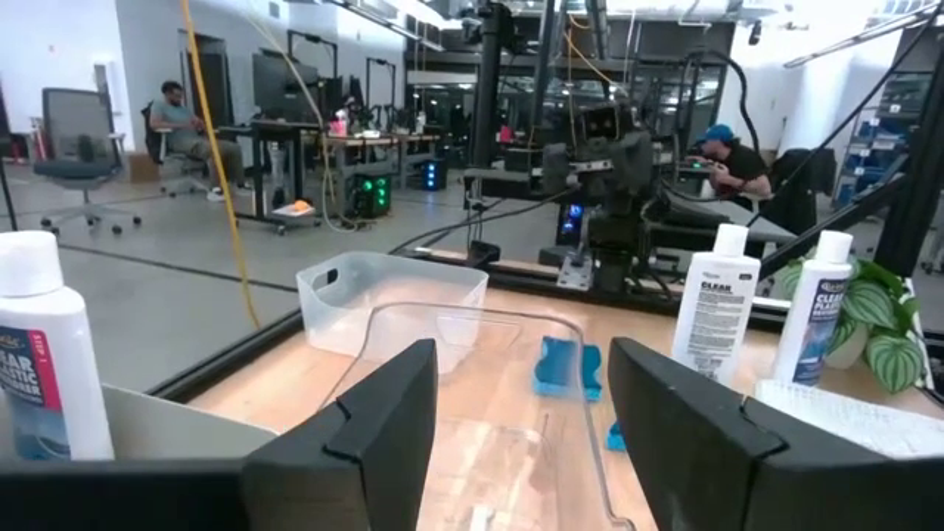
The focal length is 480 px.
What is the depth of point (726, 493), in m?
0.064
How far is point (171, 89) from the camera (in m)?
4.647
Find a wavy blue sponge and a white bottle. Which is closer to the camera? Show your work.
Wavy blue sponge: pixel (552, 373), depth ≈ 50.5 cm
White bottle: pixel (723, 270), depth ≈ 45.3 cm
Comparison: 45.3 < 50.5
Closer to the camera: white bottle
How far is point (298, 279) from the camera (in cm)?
52.7
